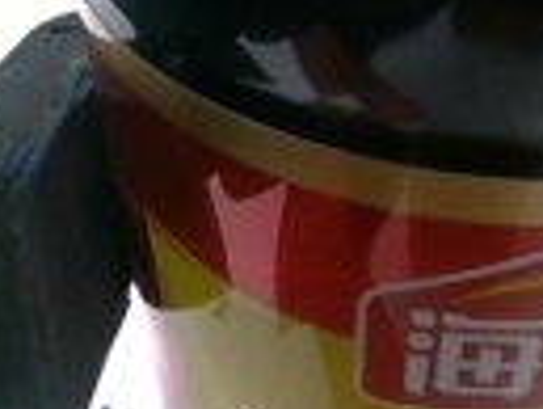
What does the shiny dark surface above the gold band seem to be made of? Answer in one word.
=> Plastic
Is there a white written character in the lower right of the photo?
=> Yes, there is.
How far is the label @ (465, 335) from me, looking through this camera? No need to be exact.
=> about 3 inches
Find the distance between pixel (111, 187) and the camera. No need to be exact.
=> about 4 inches
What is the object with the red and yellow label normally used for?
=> It is normally used for holding something such as a sauce or drink.
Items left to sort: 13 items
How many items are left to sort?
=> 13 items
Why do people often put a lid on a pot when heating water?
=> A lid keeps heat in, so the water boils sooner.
